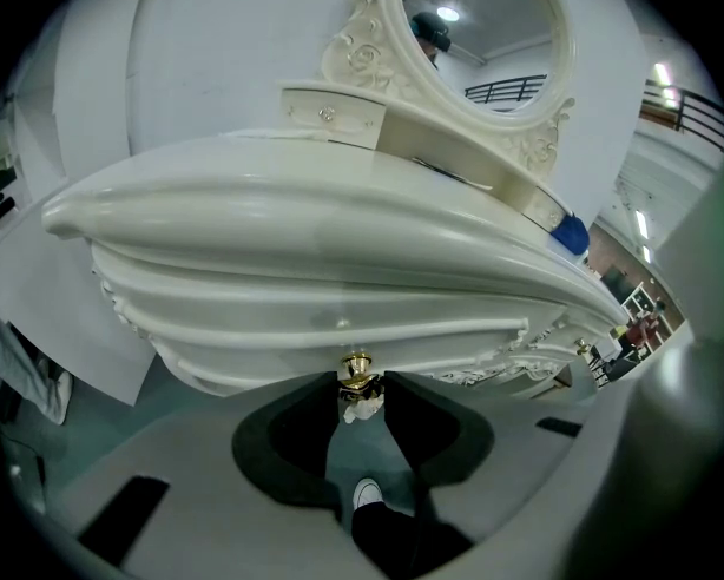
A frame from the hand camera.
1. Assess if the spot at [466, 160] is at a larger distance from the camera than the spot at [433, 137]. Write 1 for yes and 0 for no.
1
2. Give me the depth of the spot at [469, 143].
about 24.3 centimeters
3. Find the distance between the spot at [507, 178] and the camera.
about 30.1 centimeters
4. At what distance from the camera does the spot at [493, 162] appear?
about 27.0 centimeters
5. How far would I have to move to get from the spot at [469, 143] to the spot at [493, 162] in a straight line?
about 7.7 centimeters
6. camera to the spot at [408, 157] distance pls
about 33.4 centimeters
